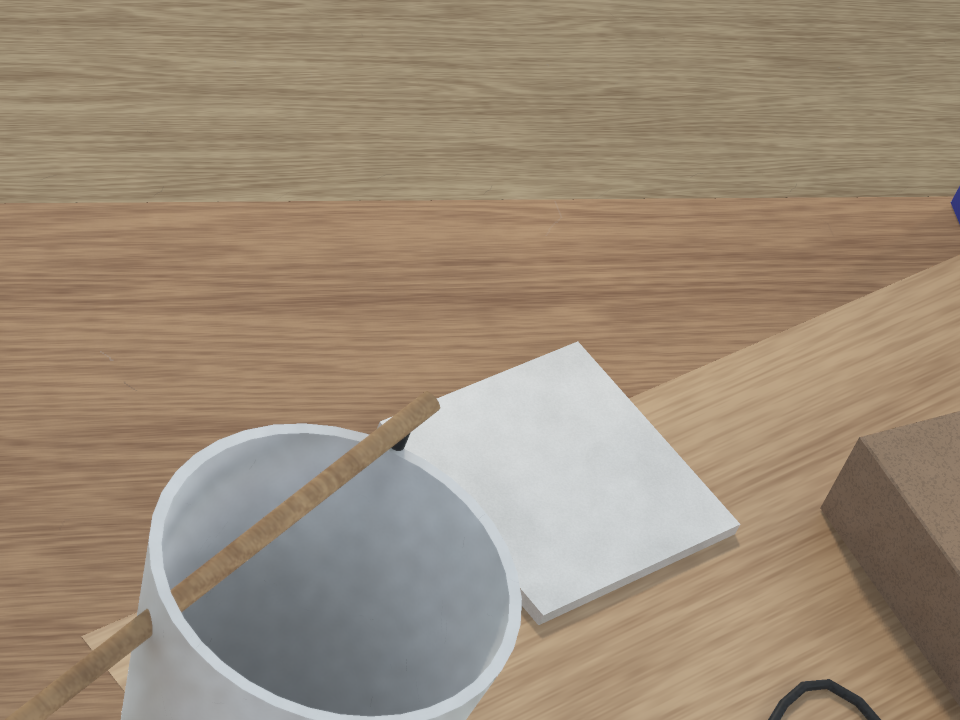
| the tile at (570,479) camera distance | 135 centimetres |
| pixel (897,261) depth | 149 centimetres |
| estimated depth of pixel (623,217) | 146 centimetres |
| pixel (263,452)–the tile at (570,479) distance | 49 centimetres |
| nearer item, pixel (263,452) vs pixel (487,400) | Pixel (263,452) |
| nearest to cam (pixel (936,485)|pixel (157,148)) | Pixel (936,485) |
| depth at pixel (254,692) | 81 centimetres |
